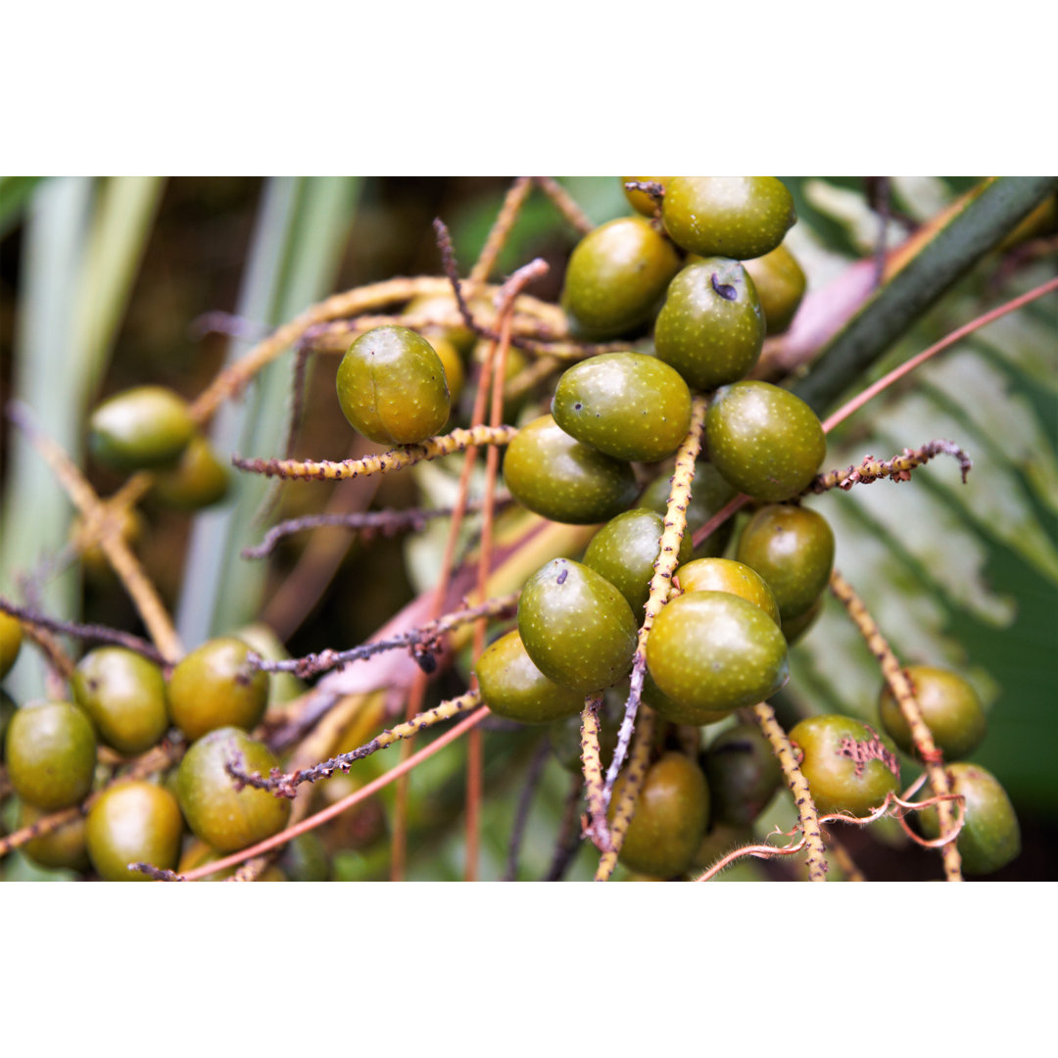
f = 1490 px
(1) Planning a pinch grasp: is the unripe fruit located at (x=715, y=651) narrower than the 0.044 metres finger gap?
Solution: yes
(2) When you look at this picture and think about how far things are from the camera, which would you say is nearer, the dried stem located at (x=909, y=715) or the unripe fruit located at (x=715, y=651)?
Solution: The unripe fruit is in front.
(3) Please report the distance between the lens and the fruit with dark spot located at (x=624, y=406).
Solution: About 0.22 metres.
